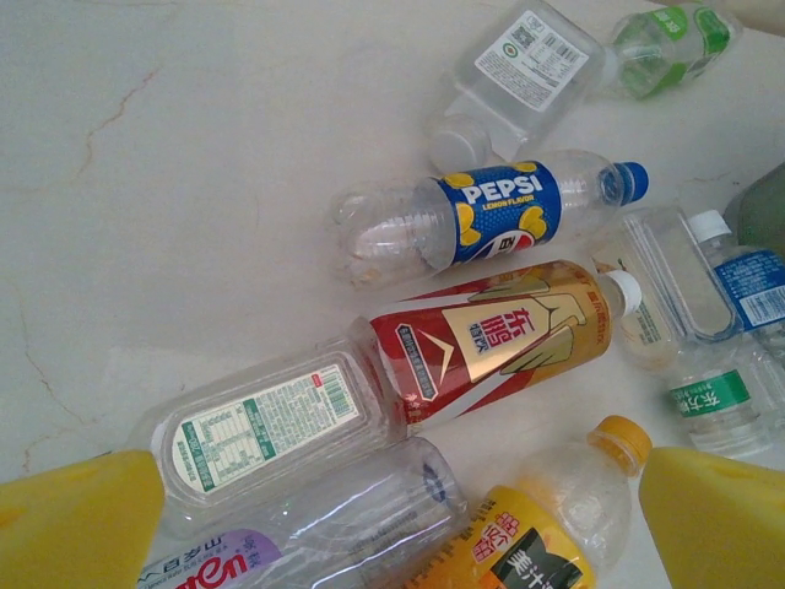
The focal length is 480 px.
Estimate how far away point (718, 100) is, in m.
0.474
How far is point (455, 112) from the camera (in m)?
0.333
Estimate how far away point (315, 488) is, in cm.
22.0
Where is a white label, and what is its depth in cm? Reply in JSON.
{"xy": [532, 61], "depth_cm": 35.0}
